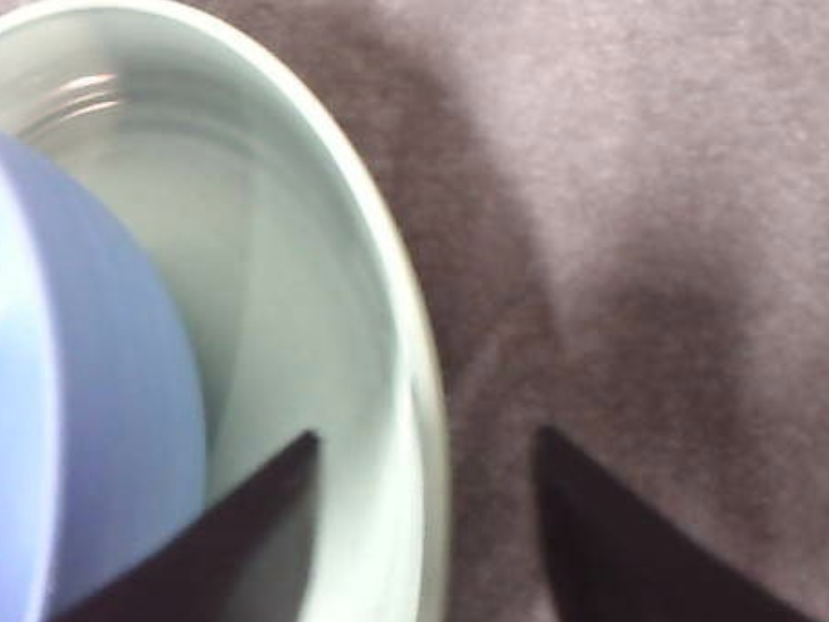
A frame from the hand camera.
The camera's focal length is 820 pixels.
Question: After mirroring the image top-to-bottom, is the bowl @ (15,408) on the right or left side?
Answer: Left

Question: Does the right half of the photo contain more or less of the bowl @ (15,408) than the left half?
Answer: Less

